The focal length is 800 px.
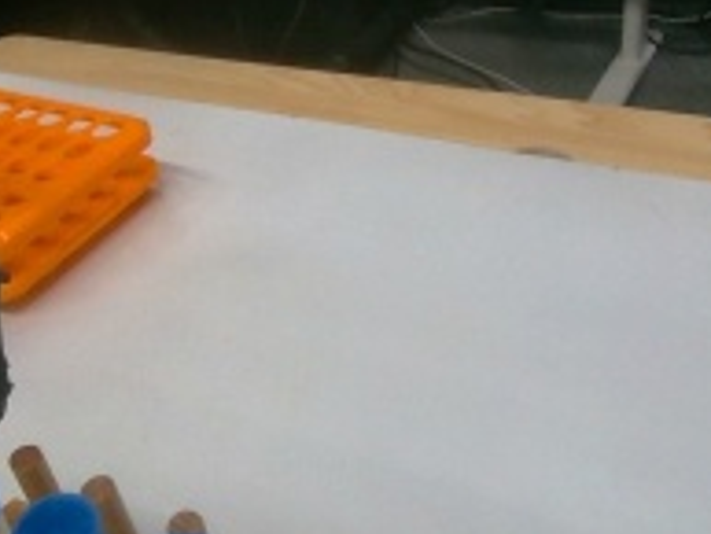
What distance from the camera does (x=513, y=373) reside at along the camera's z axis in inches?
12.93

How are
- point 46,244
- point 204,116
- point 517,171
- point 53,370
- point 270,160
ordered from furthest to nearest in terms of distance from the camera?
point 204,116 → point 270,160 → point 517,171 → point 46,244 → point 53,370

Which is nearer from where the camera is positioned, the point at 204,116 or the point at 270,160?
the point at 270,160

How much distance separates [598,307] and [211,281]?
7.10 inches

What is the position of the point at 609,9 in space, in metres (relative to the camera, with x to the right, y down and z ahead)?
(0.632, -0.646, 2.000)

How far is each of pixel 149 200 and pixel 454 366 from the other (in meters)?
0.214

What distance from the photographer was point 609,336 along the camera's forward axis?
339 mm

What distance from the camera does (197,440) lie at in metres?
0.321

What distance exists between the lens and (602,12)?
6.507 ft

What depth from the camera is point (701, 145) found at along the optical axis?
46.6 centimetres

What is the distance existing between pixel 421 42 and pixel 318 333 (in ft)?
5.728

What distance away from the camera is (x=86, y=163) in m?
0.404

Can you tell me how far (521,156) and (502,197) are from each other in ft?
0.130

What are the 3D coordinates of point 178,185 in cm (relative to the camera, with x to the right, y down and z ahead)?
(-10.4, -4.8, 46.2)

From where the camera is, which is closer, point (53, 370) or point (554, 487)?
point (554, 487)

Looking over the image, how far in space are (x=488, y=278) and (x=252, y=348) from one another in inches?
4.44

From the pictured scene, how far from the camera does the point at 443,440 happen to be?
0.308 metres

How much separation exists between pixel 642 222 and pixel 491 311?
0.094m

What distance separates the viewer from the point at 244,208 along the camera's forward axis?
1.435 feet

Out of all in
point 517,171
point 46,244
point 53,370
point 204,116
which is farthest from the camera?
point 204,116

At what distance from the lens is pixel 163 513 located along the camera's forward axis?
11.64 inches

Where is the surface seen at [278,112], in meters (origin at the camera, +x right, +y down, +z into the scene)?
(-0.055, -0.110, 0.560)

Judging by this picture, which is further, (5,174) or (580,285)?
(5,174)
